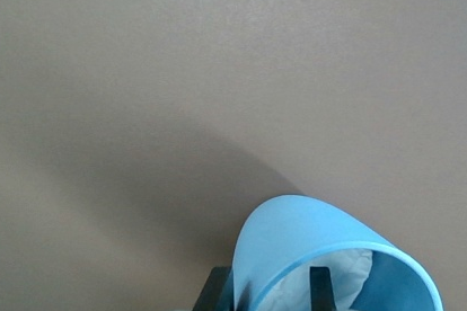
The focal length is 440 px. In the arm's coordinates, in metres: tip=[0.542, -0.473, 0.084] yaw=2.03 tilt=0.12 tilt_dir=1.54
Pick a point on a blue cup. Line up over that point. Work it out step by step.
Blue cup: at (290, 230)
Going straight down, the gripper lands at: (263, 212)
Gap right in the image ≈ 0.009 m
Gap up in the image ≈ 0.019 m (as if seen from straight overhead; perspective puts the point's pixel below the landing spot)
Image right, in the arm's axes = (cos(yaw), sin(yaw)) = (cos(2.03), sin(2.03)) = (-0.443, 0.896)
Image up, in the arm's axes = (-sin(yaw), cos(yaw)) = (-0.896, -0.443)
Move = gap right * image right + gap up * image up = 0.009 * (-0.443, 0.896) + 0.019 * (-0.896, -0.443) = (-0.021, 0.000) m
Goal = tip + move = (0.542, -0.473) + (-0.021, 0.000) = (0.521, -0.473) m
Distance to move = sqrt((-0.021)^2 + 0.000^2) = 0.021 m
Lined up already (within 0.02 m)? 0.021 >= 0.02, so no
